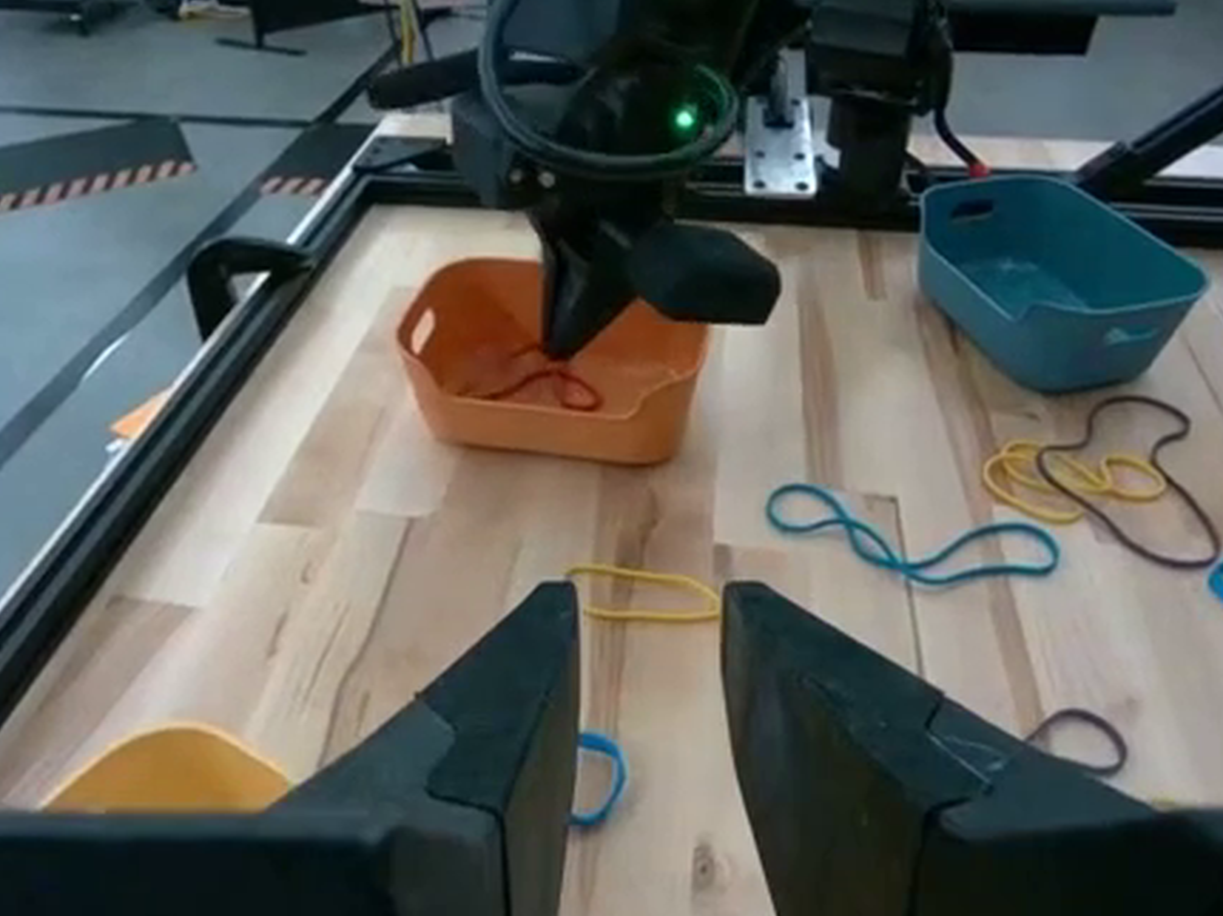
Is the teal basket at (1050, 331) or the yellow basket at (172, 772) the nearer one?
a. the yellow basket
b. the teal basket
a

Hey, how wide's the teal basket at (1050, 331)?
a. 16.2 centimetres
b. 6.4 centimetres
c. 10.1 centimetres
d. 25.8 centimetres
a

